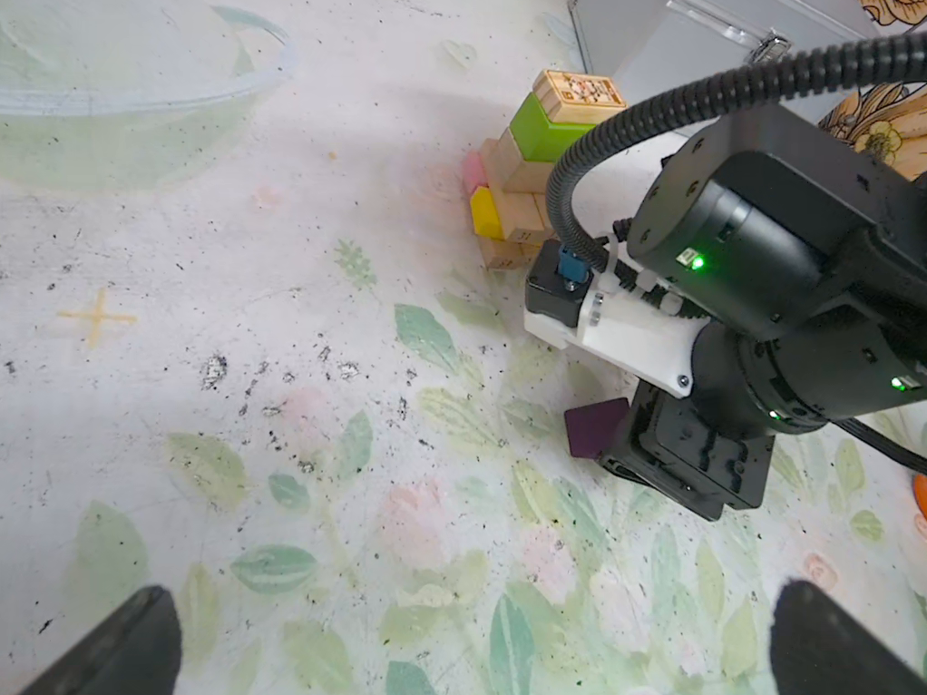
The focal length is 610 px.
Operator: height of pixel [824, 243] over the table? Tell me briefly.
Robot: Relative to the table, the height of pixel [824, 243] is 0.218 m.
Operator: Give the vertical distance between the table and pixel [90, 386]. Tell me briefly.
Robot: Measured up from the table, pixel [90, 386] is at 0.000 m.
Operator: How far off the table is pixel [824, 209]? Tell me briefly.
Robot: Relative to the table, the height of pixel [824, 209] is 0.227 m.
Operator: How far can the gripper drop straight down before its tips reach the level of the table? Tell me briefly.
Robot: To bring its tips level with the table, the hand must descend 0.214 m.
